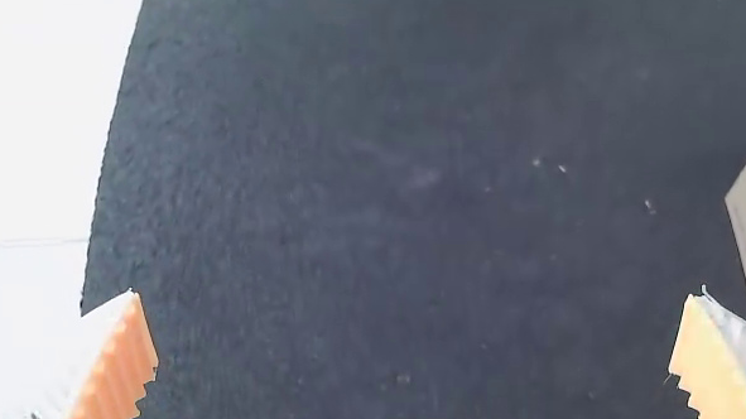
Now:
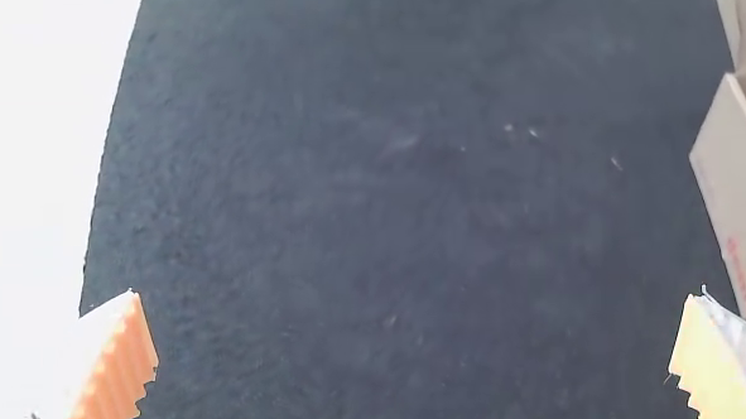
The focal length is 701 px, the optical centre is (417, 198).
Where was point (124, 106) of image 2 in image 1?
[122, 124]
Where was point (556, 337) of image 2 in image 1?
[577, 397]
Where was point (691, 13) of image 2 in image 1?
[727, 36]
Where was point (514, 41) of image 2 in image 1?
[542, 64]
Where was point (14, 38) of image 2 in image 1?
[9, 40]
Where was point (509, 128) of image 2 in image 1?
[534, 163]
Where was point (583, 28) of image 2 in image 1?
[616, 51]
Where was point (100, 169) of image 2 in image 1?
[97, 193]
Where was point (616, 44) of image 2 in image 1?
[650, 71]
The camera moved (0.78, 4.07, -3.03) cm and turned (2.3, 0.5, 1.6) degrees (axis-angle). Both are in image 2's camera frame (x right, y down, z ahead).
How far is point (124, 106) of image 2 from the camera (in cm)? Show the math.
Same point in image 1: (122, 124)
Lens distortion: too large to triangulate
Estimated depth ≈ 47.7 cm
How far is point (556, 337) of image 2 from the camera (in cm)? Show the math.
Same point in image 1: (577, 397)
Lens distortion: too large to triangulate
Estimated depth ≈ 38.3 cm
